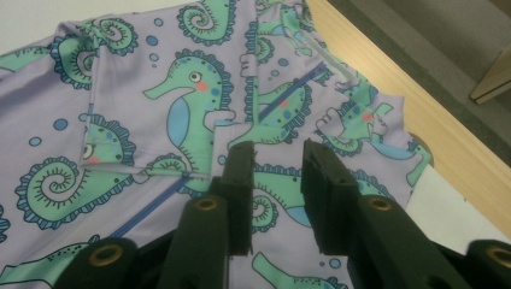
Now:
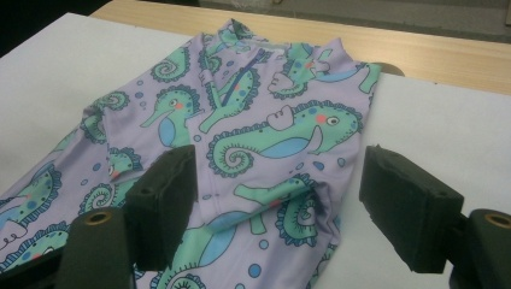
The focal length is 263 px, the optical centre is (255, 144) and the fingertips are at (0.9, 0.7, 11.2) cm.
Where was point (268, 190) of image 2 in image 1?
[293, 281]
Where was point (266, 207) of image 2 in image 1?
out of view
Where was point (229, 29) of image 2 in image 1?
[296, 11]
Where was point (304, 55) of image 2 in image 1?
[365, 101]
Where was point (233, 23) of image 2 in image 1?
[302, 4]
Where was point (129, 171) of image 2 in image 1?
[115, 164]
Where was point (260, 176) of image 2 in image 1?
[283, 248]
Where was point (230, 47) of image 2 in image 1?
[289, 38]
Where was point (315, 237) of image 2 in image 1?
out of view
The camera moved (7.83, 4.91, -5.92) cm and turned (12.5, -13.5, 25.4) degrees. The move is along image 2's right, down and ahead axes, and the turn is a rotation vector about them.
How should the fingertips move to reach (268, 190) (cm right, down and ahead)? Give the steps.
Same point in image 1: (293, 281)
Lens distortion: small
Corrected for the turn = (293, 281) rotated by (-12.5, 13.5, -25.4) degrees = (456, 327)
Disparity in x = 456 - 268 = 188 px
Pixels from centre = 456 - 255 = 201 px
Depth = (focal length × move right - pixels from centre × move ahead) / disparity = (263 × 7.83 - 201 × (-5.92)) / 188 = (2059.29 - (-1189.92)) / 188 = 3249.21 / 188 = 17.3 cm
Right of the camera = (x - centre x) × depth / focal length = (268 - 255) × 17.3 / 263 = 0.9 cm
Down from the camera = (y - centre y) × depth / focal length = (190 - 144) × 17.3 / 263 = 3.0 cm
Offset = (right, down, depth) - fingertips = (0.9, 3.0, 17.3) - (0.9, 0.7, 11.2) = (0.0, 2.3, 6.1) cm
Between the fingers? no
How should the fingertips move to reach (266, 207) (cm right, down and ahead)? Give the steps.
Same point in image 1: out of view, so can't triangulate
Depth by eye ≈ 16.9 cm
Right of the camera = (x - centre x) × depth / focal length = (266 - 255) × 16.9 / 263 = 0.7 cm
Down from the camera = (y - centre y) × depth / focal length = (207 - 144) × 16.9 / 263 = 4.0 cm
Offset = (right, down, depth) - fingertips = (0.7, 4.0, 16.9) - (0.9, 0.7, 11.2) = (-0.2, 3.3, 5.7) cm
Between the fingers? no
